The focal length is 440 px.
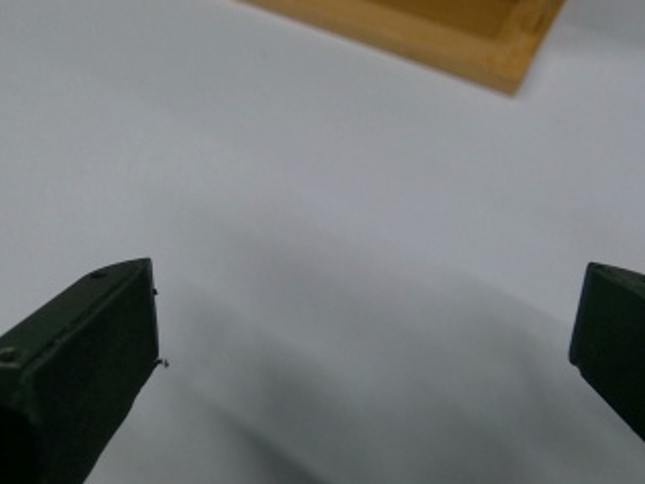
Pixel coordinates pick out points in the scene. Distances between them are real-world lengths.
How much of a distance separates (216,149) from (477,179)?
0.332 feet

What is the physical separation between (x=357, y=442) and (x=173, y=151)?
126 mm

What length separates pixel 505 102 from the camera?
0.626ft

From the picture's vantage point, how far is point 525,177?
16.8 centimetres

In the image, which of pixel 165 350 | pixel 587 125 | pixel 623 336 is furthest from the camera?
pixel 587 125

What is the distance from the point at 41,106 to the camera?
188 millimetres

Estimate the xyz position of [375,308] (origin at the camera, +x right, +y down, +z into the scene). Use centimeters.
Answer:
(1.6, 2.1, 13.8)

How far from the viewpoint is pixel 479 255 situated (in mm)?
149

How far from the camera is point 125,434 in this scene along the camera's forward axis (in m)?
0.12

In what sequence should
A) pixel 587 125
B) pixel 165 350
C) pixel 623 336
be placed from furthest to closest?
pixel 587 125 → pixel 165 350 → pixel 623 336

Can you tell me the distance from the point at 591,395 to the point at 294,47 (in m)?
0.18

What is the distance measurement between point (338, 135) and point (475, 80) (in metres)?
0.07

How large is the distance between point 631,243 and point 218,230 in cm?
14.2

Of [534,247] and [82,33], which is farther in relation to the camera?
[82,33]

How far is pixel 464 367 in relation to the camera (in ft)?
0.42

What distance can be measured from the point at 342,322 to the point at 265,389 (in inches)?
1.18

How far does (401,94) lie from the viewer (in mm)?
193

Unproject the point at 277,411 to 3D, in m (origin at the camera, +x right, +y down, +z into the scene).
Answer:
(-0.012, 0.047, 0.121)

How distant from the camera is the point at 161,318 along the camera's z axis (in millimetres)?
136

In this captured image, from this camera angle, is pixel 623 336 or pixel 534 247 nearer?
pixel 623 336

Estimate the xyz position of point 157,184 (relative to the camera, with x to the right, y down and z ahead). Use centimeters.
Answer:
(-6.2, -2.2, 16.5)

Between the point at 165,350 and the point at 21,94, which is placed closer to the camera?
the point at 165,350

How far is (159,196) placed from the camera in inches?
6.39
